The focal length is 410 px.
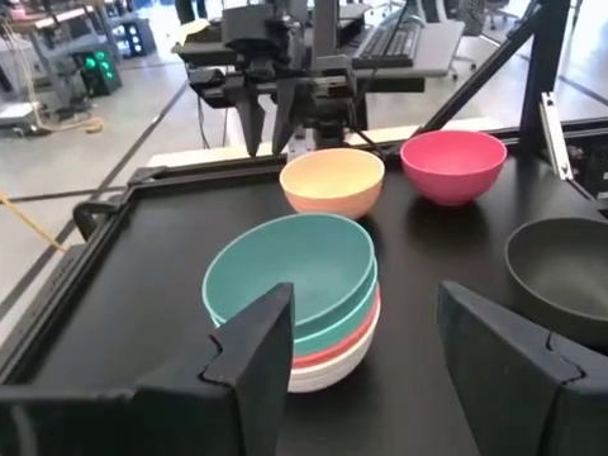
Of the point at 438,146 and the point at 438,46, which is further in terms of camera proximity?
the point at 438,46

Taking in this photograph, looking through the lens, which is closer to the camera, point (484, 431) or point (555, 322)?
point (484, 431)

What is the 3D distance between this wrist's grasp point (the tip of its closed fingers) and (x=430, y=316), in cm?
35.8

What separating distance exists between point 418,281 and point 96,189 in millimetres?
2814

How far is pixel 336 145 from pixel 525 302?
1.523 ft

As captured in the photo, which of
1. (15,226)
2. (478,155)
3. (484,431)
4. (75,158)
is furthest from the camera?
(75,158)

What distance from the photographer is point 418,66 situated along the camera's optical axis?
1.01 m

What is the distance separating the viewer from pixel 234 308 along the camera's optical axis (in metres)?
0.38

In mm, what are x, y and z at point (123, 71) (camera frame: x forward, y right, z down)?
(5440, -2323, -2022)

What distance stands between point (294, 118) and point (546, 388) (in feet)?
1.39

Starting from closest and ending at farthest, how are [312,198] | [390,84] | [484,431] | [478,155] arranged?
[484,431]
[312,198]
[478,155]
[390,84]

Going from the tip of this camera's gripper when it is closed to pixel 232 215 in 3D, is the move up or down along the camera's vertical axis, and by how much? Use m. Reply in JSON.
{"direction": "up", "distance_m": 0.039}

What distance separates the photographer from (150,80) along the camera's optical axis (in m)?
5.01

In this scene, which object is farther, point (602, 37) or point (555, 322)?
point (602, 37)

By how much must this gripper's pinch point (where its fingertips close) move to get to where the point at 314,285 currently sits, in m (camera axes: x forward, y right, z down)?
(0.310, -0.006, 0.039)

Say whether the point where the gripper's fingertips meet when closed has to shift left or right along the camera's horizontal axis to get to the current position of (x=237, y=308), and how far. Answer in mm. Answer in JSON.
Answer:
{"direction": "left", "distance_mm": 78}

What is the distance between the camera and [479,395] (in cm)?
8.0

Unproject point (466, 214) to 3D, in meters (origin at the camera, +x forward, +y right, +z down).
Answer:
(0.579, 0.236, -0.019)

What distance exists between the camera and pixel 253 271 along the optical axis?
0.41 m

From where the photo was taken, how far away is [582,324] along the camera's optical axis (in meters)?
0.32

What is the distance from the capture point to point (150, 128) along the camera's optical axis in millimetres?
3657

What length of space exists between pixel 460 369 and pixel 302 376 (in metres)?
0.26

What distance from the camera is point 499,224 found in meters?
0.55

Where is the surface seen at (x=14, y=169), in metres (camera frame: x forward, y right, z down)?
(3.304, -2.239, -0.456)

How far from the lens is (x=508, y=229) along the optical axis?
0.54 meters

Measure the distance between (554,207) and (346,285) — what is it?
1.206ft

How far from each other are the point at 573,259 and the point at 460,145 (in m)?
0.28
